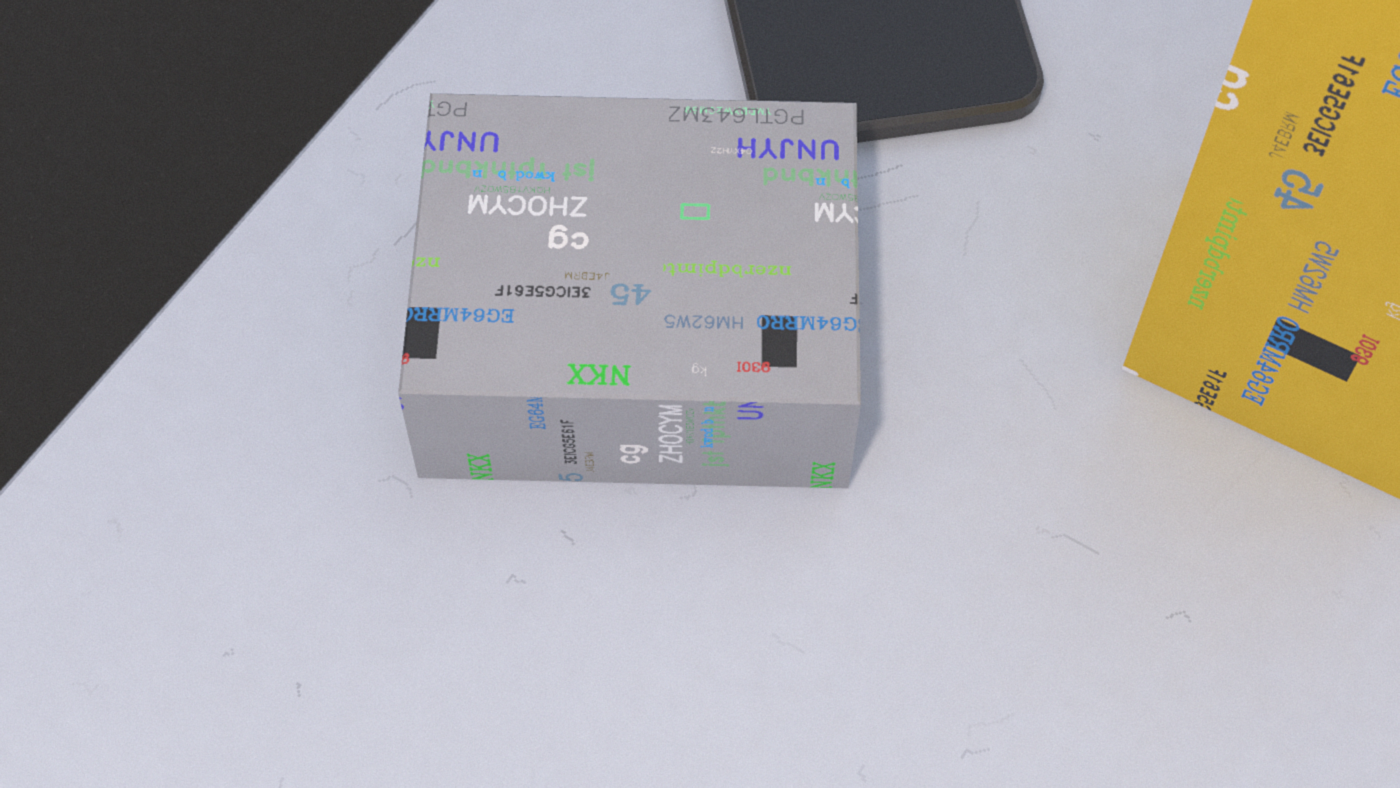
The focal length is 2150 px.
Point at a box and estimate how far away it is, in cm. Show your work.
Location: (635, 292)
Edge pixels: (410, 285), (858, 295)
Span in the image = √((858 - 410)² + (295 - 285)²) = 448 px
Real span ≈ 10.2 cm
Depth = focal length × real span / span in the image = 2150 × 10.2 / 448 = 49.0 cm
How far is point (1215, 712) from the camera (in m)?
0.48
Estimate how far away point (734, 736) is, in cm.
48.1
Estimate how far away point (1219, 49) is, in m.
0.58
